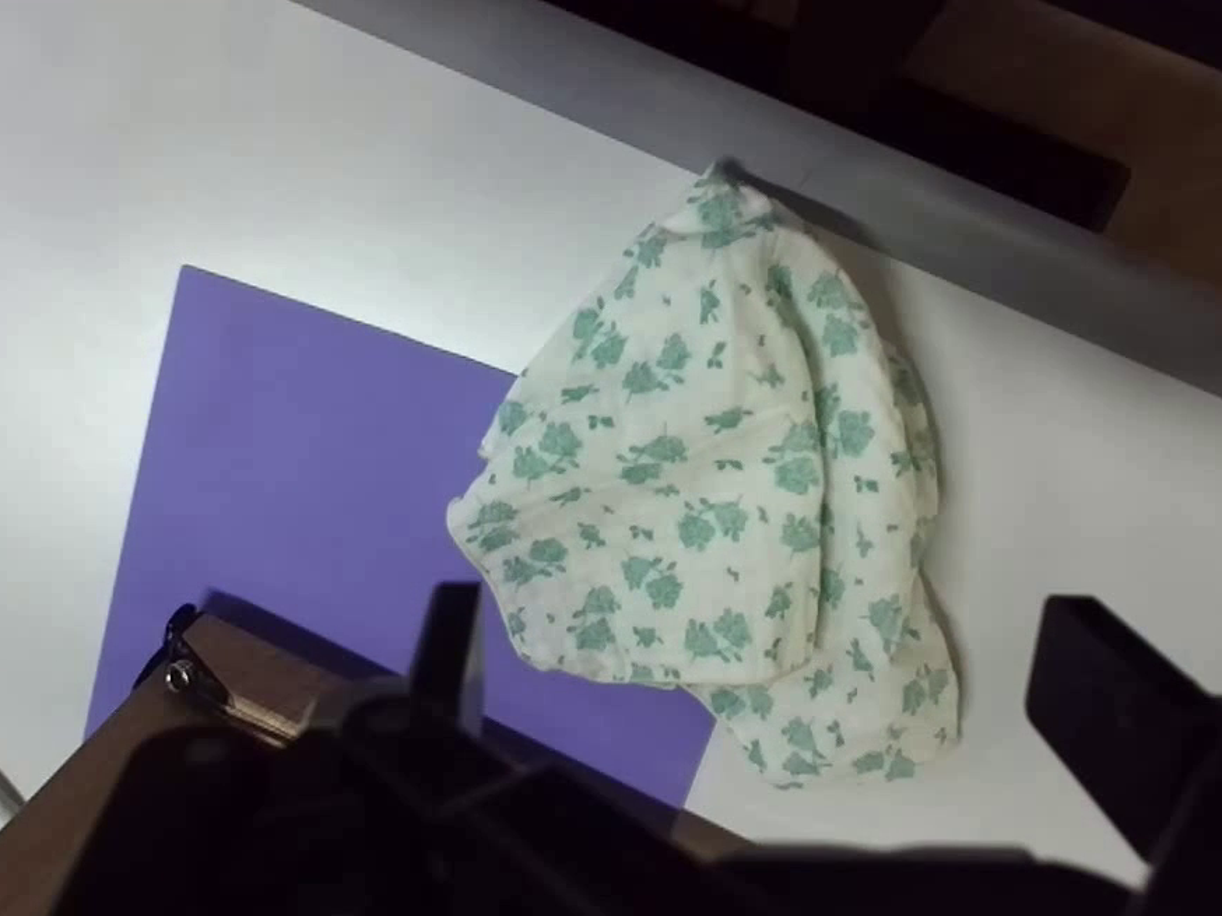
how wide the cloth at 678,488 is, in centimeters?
Approximately 20.8 centimeters.
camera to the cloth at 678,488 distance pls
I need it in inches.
Approximately 14.4 inches.
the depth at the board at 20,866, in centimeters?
Approximately 34.0 centimeters.
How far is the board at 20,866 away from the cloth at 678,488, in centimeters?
Approximately 25.5 centimeters.
